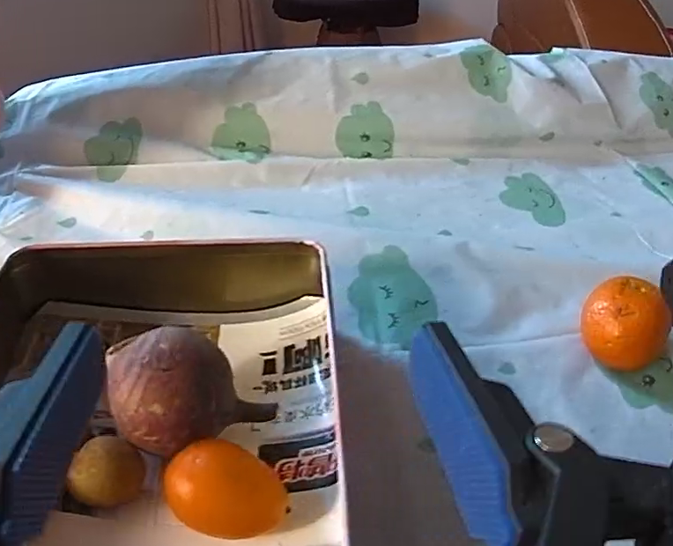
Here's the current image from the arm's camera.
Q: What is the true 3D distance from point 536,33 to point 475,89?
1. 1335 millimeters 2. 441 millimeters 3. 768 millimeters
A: 1
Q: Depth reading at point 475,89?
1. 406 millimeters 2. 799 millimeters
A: 1
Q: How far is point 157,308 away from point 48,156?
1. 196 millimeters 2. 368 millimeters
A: 1
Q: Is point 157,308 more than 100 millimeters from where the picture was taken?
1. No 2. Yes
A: 2
